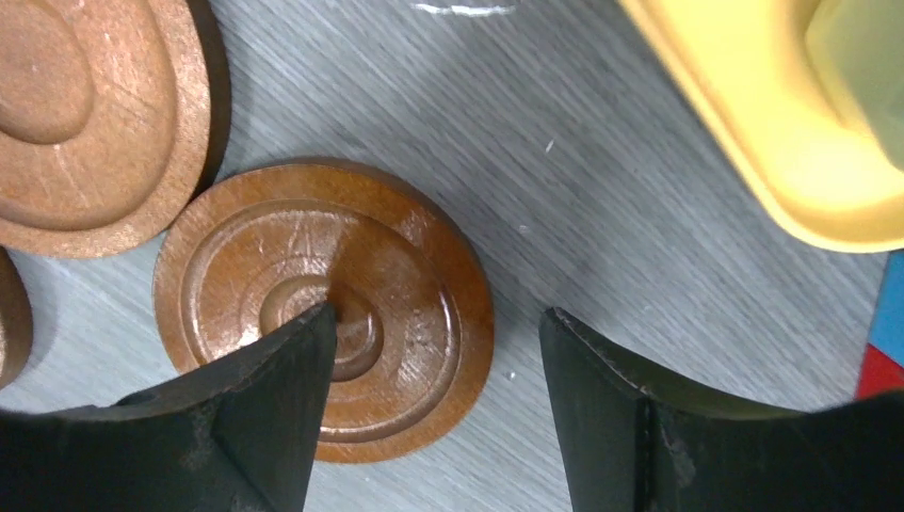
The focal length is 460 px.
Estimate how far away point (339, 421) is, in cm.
16.1
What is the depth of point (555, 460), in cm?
17.5
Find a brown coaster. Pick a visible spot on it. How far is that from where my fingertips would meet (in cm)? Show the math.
Where the fingertips would meet: at (437, 317), depth ≈ 14.9 cm
Brown coaster: at (311, 232), depth ≈ 13.5 cm
Forward = object depth - fingertip depth = 13.5 - 14.9 = -1.4 cm
Right of the fingertips ≈ -3.7 cm
Down from the fingertips ≈ -2.7 cm
Straight-line distance = √(forward² + right² + down²) = √((-1.4)² + (-3.7)² + (-2.7)²) = 4.8 cm
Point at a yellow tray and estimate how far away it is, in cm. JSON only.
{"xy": [823, 180], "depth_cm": 12.2}
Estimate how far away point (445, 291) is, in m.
0.140
